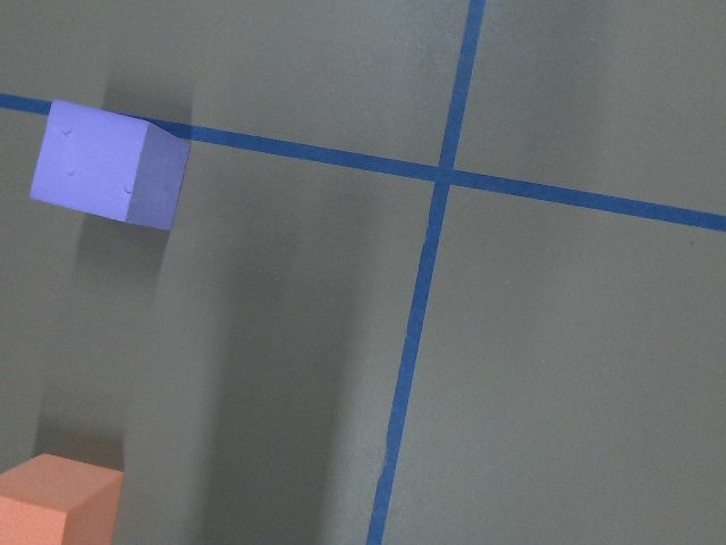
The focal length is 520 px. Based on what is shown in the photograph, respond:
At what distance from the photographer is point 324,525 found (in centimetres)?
35.4

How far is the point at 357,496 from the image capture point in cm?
35.2

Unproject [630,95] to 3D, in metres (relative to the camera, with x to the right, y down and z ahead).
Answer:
(0.175, -0.114, 0.342)

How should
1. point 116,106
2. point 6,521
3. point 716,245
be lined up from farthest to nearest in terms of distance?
point 116,106, point 716,245, point 6,521

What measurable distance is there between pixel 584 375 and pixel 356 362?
0.150m

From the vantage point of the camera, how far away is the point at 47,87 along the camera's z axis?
369 mm

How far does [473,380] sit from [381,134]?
0.176m

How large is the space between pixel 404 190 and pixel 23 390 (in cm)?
30.2

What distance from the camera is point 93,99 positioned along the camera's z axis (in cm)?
36.6

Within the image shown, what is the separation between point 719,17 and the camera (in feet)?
1.112

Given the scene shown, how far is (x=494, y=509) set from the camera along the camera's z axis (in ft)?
1.136

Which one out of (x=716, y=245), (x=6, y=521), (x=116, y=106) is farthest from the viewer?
(x=116, y=106)

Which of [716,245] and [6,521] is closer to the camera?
[6,521]

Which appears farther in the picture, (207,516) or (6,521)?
(207,516)

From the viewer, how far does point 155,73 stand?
0.364m

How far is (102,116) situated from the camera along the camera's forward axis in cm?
30.4

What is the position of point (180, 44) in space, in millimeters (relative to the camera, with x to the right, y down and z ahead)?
(-126, -157, 363)

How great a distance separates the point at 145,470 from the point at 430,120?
309 millimetres

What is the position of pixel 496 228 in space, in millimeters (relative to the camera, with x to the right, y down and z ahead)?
(88, -28, 348)

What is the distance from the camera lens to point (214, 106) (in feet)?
1.183

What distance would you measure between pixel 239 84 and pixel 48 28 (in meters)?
0.145

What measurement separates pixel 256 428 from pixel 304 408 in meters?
0.036

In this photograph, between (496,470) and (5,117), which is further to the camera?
(5,117)
